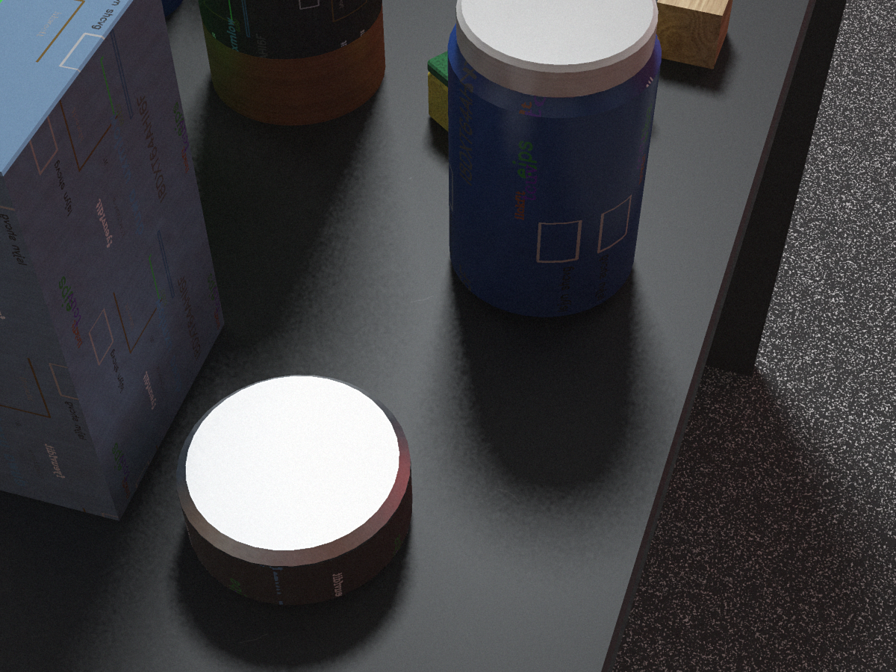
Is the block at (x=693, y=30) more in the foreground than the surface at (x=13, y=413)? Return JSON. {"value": false}
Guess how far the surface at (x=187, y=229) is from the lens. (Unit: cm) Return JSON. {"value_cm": 52.8}
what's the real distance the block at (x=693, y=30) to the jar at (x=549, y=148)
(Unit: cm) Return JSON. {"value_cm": 21.1}
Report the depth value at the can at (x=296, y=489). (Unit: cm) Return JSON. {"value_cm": 49.2}
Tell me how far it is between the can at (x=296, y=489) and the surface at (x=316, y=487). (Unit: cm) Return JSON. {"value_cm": 0.7}
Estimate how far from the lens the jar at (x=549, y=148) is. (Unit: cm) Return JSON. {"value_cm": 51.3}
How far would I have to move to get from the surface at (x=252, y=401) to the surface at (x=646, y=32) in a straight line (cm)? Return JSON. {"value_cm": 19.8}
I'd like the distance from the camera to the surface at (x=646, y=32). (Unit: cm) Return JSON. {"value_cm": 50.2}
